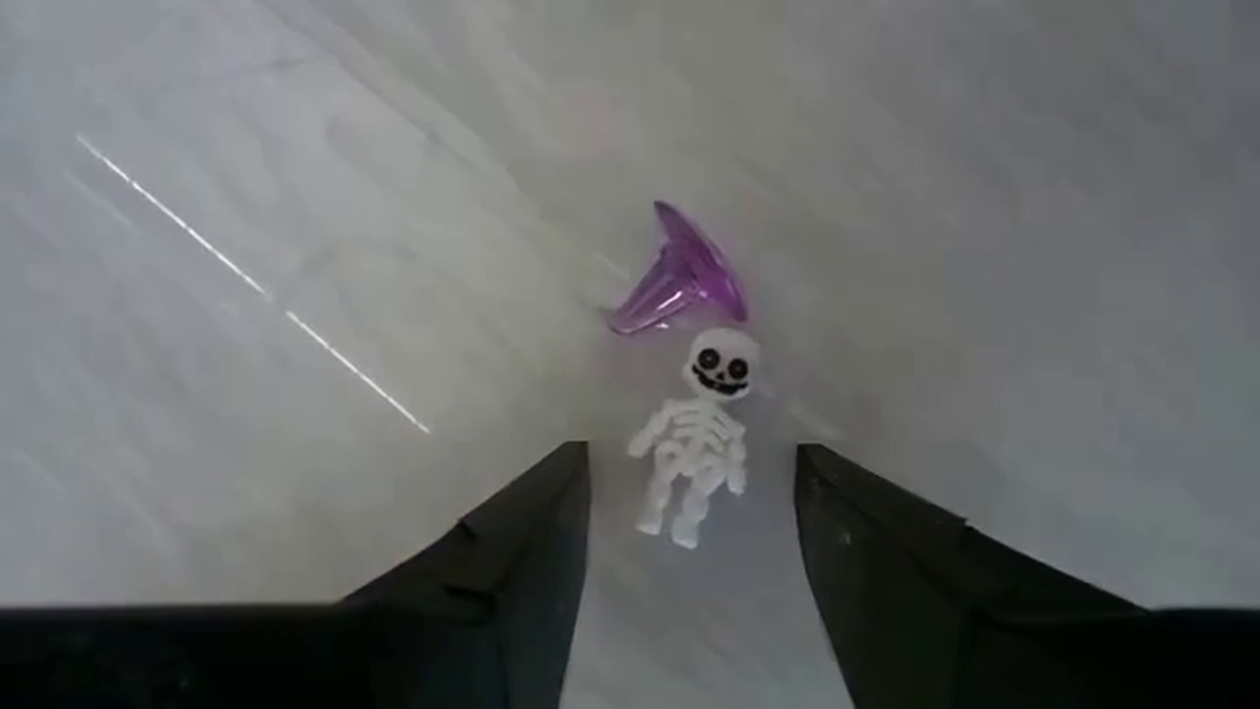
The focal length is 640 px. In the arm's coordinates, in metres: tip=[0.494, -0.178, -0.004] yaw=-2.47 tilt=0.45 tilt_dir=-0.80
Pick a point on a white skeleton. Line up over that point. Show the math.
White skeleton: pixel (701, 453)
Spot straight below the gripper: (694, 471)
Error right in the picture ≈ 0.000 m
Error up in the picture ≈ 0.004 m
Picture right, in the arm's axes = (cos(yaw), sin(yaw)) = (cos(-2.47), sin(-2.47)) = (-0.783, -0.622)
Picture up, in the arm's axes = (-sin(yaw), cos(yaw)) = (0.622, -0.783)
Move = error right * picture right + error up * picture up = 0.000 * (-0.783, -0.622) + 0.004 * (0.622, -0.783) = (0.002, -0.003) m
Target = tip + move = (0.494, -0.178) + (0.002, -0.003) = (0.496, -0.181) m
Length of the move = sqrt(0.002^2 + (-0.003)^2) = 0.004 m
Lined up before the move (within 0.02 m)? 0.004 < 0.02, so yes
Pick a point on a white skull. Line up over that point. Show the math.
White skull: pixel (719, 371)
Spot straight below the gripper: (694, 471)
Error right in the picture ≈ 0.003 m
Error up in the picture ≈ 0.015 m
Picture right, in the arm's axes = (cos(yaw), sin(yaw)) = (cos(-2.47), sin(-2.47)) = (-0.783, -0.622)
Picture up, in the arm's axes = (-sin(yaw), cos(yaw)) = (0.622, -0.783)
Move = error right * picture right + error up * picture up = 0.003 * (-0.783, -0.622) + 0.015 * (0.622, -0.783) = (0.007, -0.014) m
Target = tip + move = (0.494, -0.178) + (0.007, -0.014) = (0.501, -0.192) m
Length of the move = sqrt(0.007^2 + (-0.014)^2) = 0.016 m
Lined up before the move (within 0.02 m)? 0.016 < 0.02, so yes
